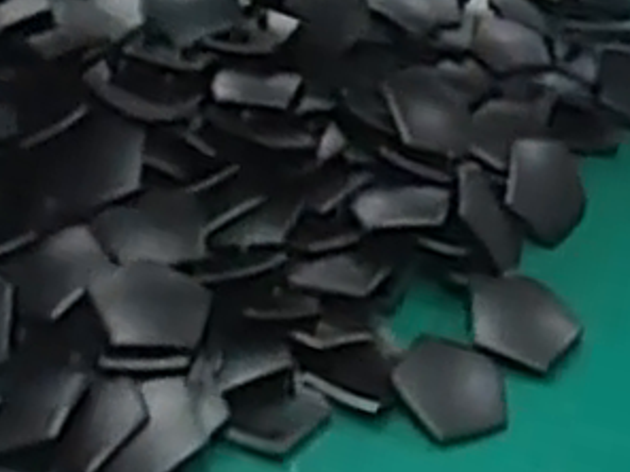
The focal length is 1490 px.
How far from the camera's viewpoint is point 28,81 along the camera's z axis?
24.7cm

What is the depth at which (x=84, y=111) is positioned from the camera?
247 mm

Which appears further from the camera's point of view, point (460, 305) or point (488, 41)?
point (488, 41)

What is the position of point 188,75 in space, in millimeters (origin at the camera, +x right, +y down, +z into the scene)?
(-22, -27, 257)

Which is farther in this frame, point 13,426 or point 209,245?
point 209,245

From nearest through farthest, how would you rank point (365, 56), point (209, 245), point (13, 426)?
point (13, 426) → point (209, 245) → point (365, 56)

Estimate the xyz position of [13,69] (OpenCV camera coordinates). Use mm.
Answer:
(-50, -28, 248)

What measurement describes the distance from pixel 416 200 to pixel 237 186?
3.2cm

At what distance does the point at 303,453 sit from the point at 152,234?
4.5 cm

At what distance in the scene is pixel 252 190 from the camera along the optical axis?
0.828 feet

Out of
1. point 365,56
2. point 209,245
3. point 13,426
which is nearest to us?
point 13,426

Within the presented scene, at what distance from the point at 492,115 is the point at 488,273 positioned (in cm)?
4.0

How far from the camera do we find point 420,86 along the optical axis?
0.278 metres

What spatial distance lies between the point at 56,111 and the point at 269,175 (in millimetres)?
37

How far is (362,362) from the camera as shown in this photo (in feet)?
0.767

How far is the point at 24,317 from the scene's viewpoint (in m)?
0.227

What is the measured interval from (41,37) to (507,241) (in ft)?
0.285

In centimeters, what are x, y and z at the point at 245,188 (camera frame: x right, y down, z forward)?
(-1.2, -0.8, 25.2)

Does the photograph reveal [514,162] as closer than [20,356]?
No

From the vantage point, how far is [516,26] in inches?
11.83

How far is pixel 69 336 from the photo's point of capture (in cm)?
22.5

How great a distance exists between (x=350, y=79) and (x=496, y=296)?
49 mm

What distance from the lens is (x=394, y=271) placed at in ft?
0.824
